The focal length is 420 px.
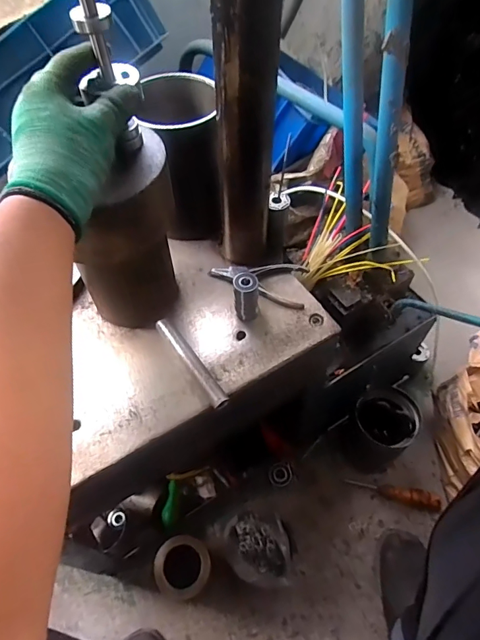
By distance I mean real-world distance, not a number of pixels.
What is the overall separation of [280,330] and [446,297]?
31.54 inches

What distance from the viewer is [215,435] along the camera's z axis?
84.7 cm

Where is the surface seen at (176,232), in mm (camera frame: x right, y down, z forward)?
(-96, -132, 638)

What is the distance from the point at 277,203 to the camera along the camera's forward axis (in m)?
0.59

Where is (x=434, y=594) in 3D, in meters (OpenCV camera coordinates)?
(0.201, 0.282, 0.436)

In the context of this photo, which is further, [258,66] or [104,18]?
[258,66]

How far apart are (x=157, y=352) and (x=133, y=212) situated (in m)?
0.21

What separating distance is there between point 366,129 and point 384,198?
12.4 centimetres

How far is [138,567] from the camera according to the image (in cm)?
78.4

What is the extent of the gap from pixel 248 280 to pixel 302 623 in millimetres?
622

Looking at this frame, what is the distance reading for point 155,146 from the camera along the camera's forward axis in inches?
16.56

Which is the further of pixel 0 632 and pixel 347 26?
pixel 347 26

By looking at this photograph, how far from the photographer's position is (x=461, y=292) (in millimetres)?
1146

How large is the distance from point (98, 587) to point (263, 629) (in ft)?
0.99

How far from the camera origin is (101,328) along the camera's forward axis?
0.56 metres

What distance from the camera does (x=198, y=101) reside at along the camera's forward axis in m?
0.59

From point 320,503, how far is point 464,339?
477mm

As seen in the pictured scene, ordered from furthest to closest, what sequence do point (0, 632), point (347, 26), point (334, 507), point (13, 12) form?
point (334, 507), point (13, 12), point (347, 26), point (0, 632)

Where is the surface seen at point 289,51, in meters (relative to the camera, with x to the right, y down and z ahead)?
(0.130, -0.702, 1.109)

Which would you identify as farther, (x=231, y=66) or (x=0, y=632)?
(x=231, y=66)

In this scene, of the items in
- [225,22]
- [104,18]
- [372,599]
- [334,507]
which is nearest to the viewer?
[104,18]

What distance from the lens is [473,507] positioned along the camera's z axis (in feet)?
1.39

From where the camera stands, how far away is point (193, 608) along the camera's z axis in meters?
0.75
